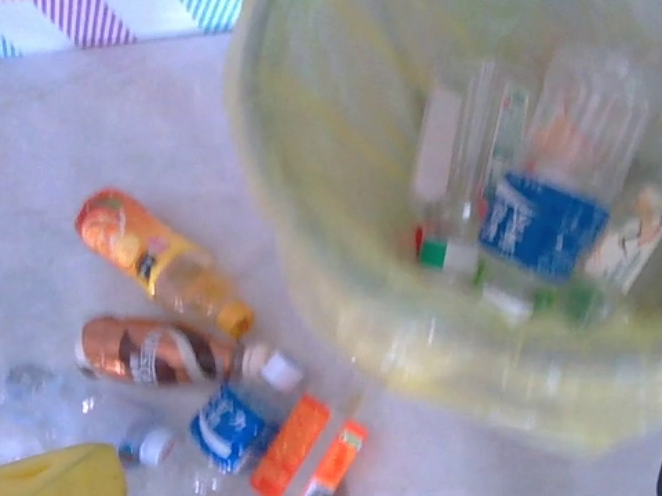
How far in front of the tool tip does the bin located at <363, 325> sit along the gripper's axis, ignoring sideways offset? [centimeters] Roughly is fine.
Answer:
around 8 cm
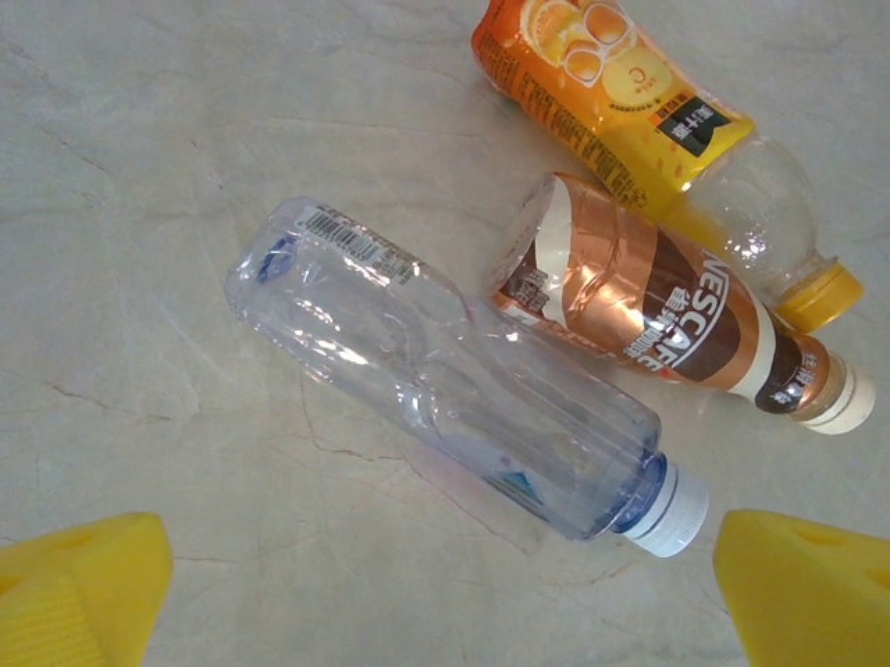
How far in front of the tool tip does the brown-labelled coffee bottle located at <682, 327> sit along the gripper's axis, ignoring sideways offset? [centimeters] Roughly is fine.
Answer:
around 11 cm
